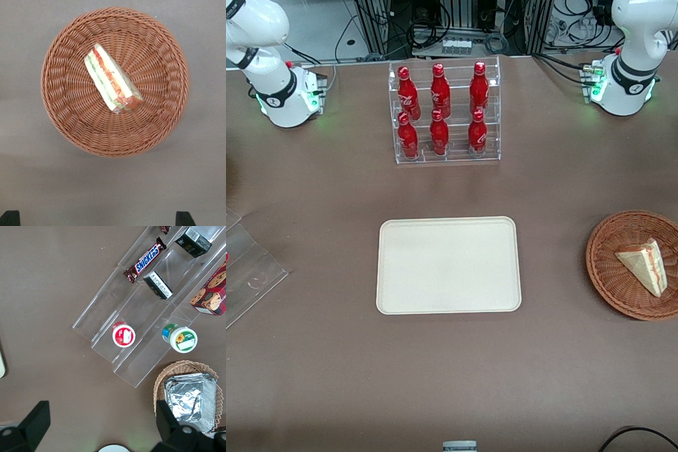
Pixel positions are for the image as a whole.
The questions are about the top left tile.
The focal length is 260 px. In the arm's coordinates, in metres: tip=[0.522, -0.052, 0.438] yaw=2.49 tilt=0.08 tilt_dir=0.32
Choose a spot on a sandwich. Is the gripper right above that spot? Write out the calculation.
Sandwich: pixel (113, 79)
Spot straight below the gripper: (122, 108)
Offset right in the picture ≈ -0.011 m
Offset up in the picture ≈ 0.067 m
Picture right, in the arm's axes = (cos(yaw), sin(yaw)) = (cos(2.49), sin(2.49)) = (-0.795, 0.606)
Picture up, in the arm's axes = (-sin(yaw), cos(yaw)) = (-0.606, -0.795)
Move = offset right * picture right + offset up * picture up = -0.011 * (-0.795, 0.606) + 0.067 * (-0.606, -0.795) = (-0.032, -0.060) m
Target = tip + move = (0.522, -0.052) + (-0.032, -0.060) = (0.490, -0.112) m
Distance to move = sqrt((-0.032)^2 + (-0.060)^2) = 0.068 m
Lined up (within 0.02 m)? 0.068 >= 0.02, so no
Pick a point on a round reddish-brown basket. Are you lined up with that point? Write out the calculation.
Round reddish-brown basket: pixel (64, 100)
Spot straight below the gripper: (122, 108)
Offset right in the picture ≈ -0.124 m
Offset up in the picture ≈ 0.021 m
Picture right, in the arm's axes = (cos(yaw), sin(yaw)) = (cos(2.49), sin(2.49)) = (-0.795, 0.606)
Picture up, in the arm's axes = (-sin(yaw), cos(yaw)) = (-0.606, -0.795)
Move = offset right * picture right + offset up * picture up = -0.124 * (-0.795, 0.606) + 0.021 * (-0.606, -0.795) = (0.086, -0.092) m
Target = tip + move = (0.522, -0.052) + (0.086, -0.092) = (0.608, -0.144) m
Distance to move = sqrt(0.086^2 + (-0.092)^2) = 0.126 m
Lined up (within 0.02 m)? 0.126 >= 0.02, so no
